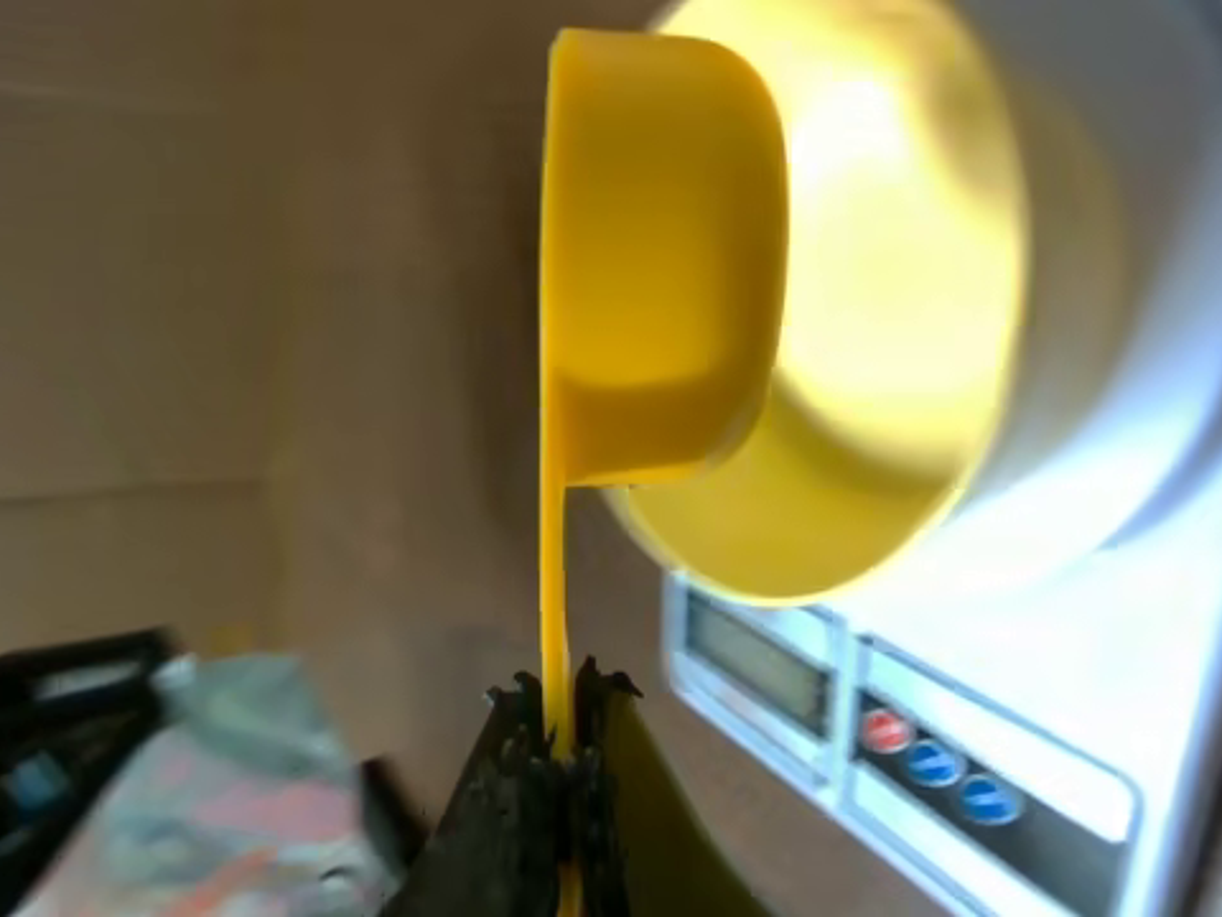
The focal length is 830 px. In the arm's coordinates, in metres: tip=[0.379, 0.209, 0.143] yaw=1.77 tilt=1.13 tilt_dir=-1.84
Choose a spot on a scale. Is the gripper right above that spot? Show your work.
Scale: pixel (1207, 587)
Where the gripper would land: (1132, 642)
Gap right in the image ≈ 0.012 m
Gap up in the image ≈ 0.012 m
Image right, in the arm's axes = (cos(yaw), sin(yaw)) = (cos(1.77), sin(1.77)) = (-0.198, 0.980)
Image up, in the arm's axes = (-sin(yaw), cos(yaw)) = (-0.980, -0.198)
Move = gap right * image right + gap up * image up = 0.012 * (-0.198, 0.980) + 0.012 * (-0.980, -0.198) = (-0.014, 0.009) m
Goal = tip + move = (0.379, 0.209) + (-0.014, 0.009) = (0.365, 0.218) m
Distance to move = sqrt((-0.014)^2 + 0.009^2) = 0.017 m
Lined up (within 0.02 m)? 0.017 < 0.02, so yes
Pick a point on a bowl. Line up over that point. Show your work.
Bowl: pixel (892, 332)
Where the gripper would land: (1132, 642)
Gap right in the image ≈ -0.038 m
Gap up in the image ≈ 0.061 m
Image right, in the arm's axes = (cos(yaw), sin(yaw)) = (cos(1.77), sin(1.77)) = (-0.198, 0.980)
Image up, in the arm's axes = (-sin(yaw), cos(yaw)) = (-0.980, -0.198)
Move = gap right * image right + gap up * image up = -0.038 * (-0.198, 0.980) + 0.061 * (-0.980, -0.198) = (-0.052, -0.049) m
Goal = tip + move = (0.379, 0.209) + (-0.052, -0.049) = (0.327, 0.160) m
Distance to move = sqrt((-0.052)^2 + (-0.049)^2) = 0.071 m
Already lined up (within 0.02 m)? 0.071 >= 0.02, so no
